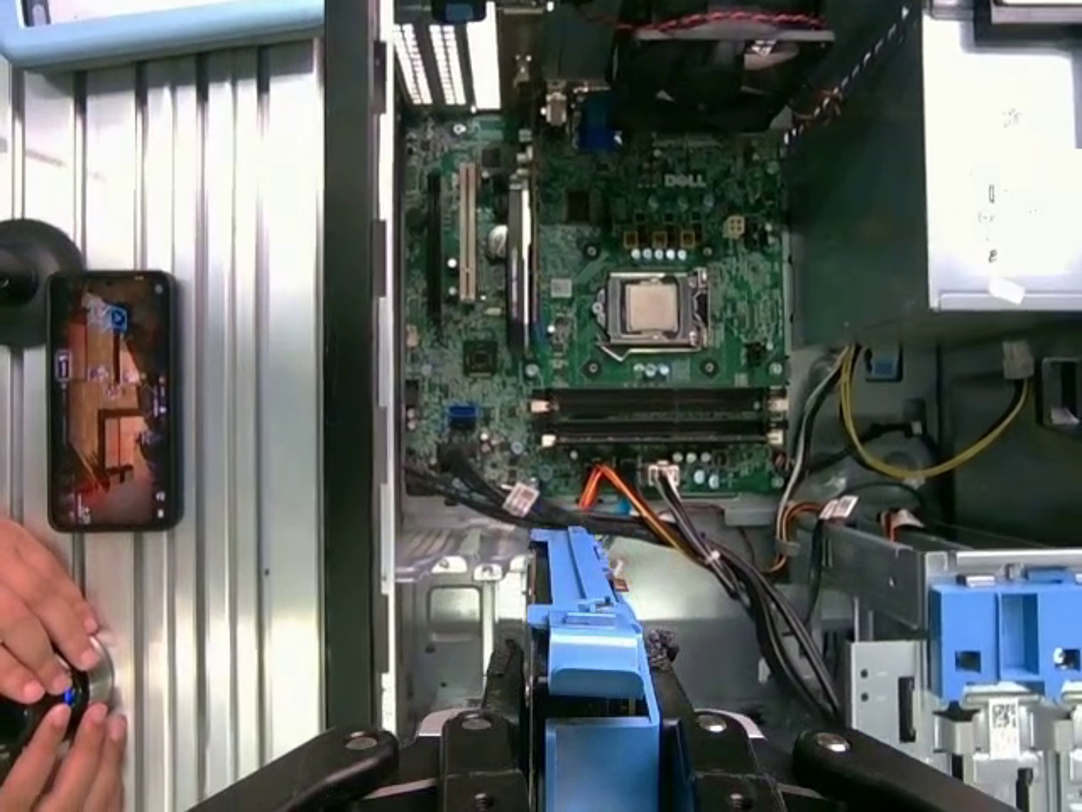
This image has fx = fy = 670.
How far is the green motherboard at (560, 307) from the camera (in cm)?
43.0
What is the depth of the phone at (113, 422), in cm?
42.5
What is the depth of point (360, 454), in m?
0.27
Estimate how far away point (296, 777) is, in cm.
9.3
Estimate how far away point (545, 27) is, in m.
0.33
